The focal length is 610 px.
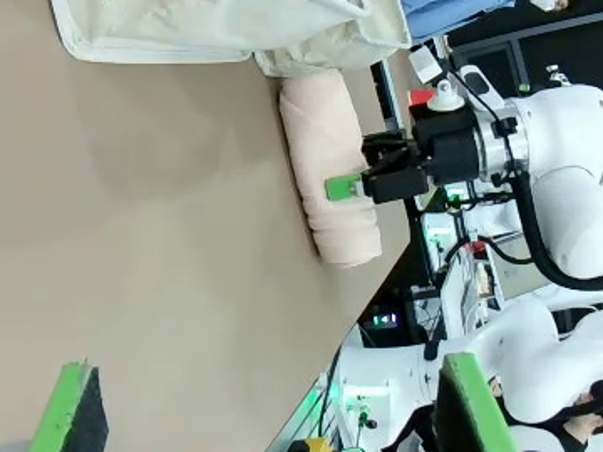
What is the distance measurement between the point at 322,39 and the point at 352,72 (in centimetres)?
41.1

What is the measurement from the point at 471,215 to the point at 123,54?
191.3 cm

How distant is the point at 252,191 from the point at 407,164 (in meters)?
0.179

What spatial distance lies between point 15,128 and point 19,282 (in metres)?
0.081

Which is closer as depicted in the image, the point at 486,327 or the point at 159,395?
the point at 159,395

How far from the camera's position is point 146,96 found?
0.414m

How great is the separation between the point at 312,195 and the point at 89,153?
1.111 ft

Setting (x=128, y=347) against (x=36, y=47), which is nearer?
(x=36, y=47)

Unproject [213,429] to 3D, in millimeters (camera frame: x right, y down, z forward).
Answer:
(-62, 146, 416)

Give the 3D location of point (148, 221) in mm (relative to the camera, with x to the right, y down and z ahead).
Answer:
(-100, -2, 390)

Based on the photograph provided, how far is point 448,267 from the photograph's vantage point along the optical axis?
7.309ft

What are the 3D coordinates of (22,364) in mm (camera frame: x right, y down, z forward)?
(-134, 68, 268)

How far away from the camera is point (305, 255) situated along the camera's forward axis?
642 millimetres

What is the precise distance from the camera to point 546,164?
2.053 feet

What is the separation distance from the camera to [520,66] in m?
4.128

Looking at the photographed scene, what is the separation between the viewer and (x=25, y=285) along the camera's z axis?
280 millimetres

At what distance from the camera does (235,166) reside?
525 millimetres

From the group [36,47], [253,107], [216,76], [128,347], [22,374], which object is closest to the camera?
[22,374]

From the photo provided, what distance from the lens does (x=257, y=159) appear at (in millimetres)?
574

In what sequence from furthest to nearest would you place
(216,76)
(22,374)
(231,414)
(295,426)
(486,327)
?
1. (486,327)
2. (295,426)
3. (216,76)
4. (231,414)
5. (22,374)

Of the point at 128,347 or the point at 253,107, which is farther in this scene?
the point at 253,107

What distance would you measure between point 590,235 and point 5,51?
1.829ft

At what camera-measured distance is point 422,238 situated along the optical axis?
82.96 inches
